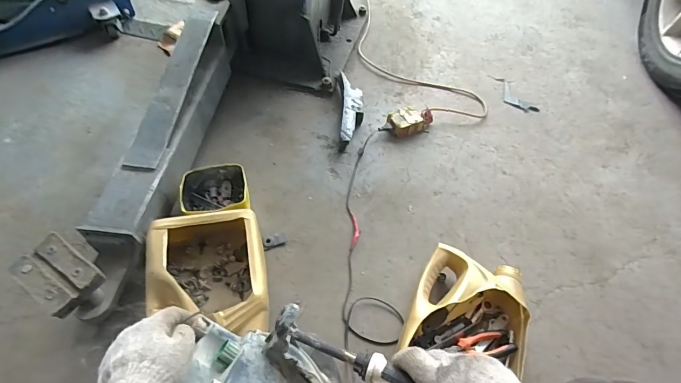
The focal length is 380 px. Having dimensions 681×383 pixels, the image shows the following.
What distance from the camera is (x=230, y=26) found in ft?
3.609

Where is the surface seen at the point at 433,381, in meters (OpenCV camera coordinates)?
(0.082, 0.167, 0.337)

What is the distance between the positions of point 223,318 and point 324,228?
0.980ft

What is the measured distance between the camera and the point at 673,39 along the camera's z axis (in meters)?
1.221

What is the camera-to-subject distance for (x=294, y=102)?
1117 millimetres

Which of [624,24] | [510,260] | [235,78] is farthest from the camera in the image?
[624,24]

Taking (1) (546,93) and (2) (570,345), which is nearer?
(2) (570,345)

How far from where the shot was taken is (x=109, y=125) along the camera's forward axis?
103.3 centimetres

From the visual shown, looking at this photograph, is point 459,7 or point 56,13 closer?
point 56,13

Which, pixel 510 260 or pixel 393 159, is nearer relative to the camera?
pixel 510 260

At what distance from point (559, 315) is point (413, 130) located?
557 millimetres

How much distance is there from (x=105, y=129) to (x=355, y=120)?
0.665 m

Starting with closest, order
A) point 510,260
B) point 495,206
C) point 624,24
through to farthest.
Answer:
point 510,260
point 495,206
point 624,24

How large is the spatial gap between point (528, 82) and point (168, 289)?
120.2cm

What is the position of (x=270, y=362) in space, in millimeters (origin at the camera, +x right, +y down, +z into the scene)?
(-82, 201, 451)

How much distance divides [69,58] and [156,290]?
0.910m

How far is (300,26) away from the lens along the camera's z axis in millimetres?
1099

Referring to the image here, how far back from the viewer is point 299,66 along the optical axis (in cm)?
114.2

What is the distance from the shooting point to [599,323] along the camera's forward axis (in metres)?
0.756

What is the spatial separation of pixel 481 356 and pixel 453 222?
576mm

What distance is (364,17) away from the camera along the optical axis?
139.2 cm

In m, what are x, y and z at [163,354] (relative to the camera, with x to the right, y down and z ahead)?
(-0.184, 0.169, 0.402)

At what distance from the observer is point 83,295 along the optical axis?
0.587m
